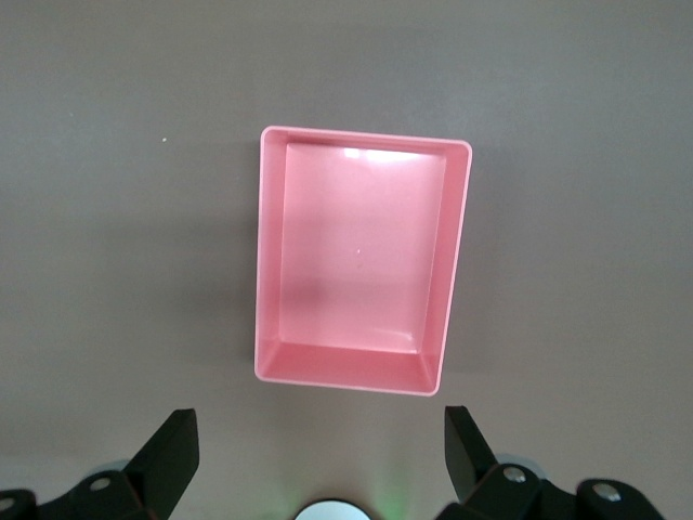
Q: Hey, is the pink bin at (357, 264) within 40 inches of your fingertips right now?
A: Yes
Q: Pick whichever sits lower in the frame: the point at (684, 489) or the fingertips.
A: The point at (684, 489)
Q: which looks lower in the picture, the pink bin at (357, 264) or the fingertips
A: The fingertips
